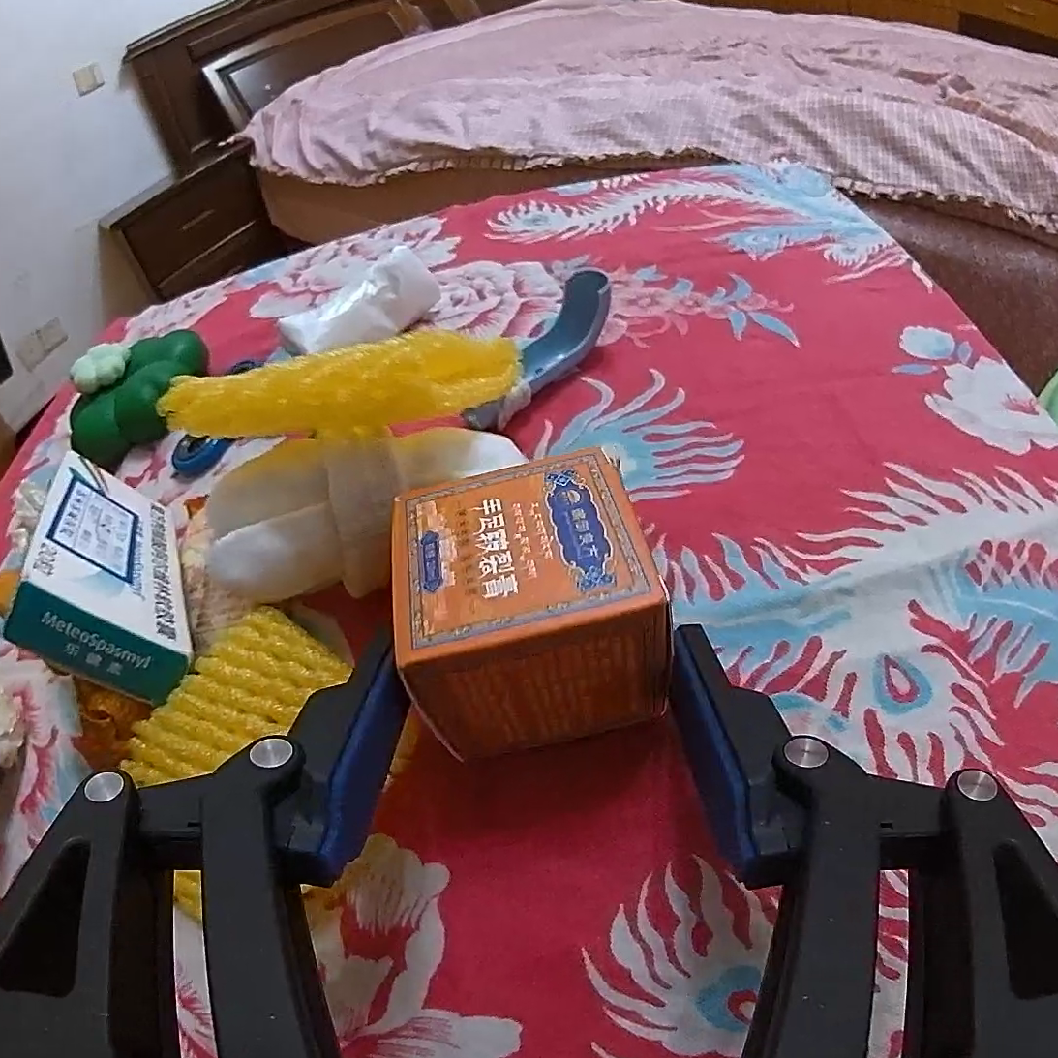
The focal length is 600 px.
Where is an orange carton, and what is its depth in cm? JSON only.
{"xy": [535, 593], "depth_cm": 10.1}
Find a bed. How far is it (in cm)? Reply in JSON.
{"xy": [703, 80], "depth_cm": 68.3}
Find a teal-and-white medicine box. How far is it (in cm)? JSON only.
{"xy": [94, 586], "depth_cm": 11.3}
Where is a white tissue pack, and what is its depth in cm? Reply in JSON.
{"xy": [365, 303], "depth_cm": 24.6}
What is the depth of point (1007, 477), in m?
0.145
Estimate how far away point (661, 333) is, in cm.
22.5
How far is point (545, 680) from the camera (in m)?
0.103
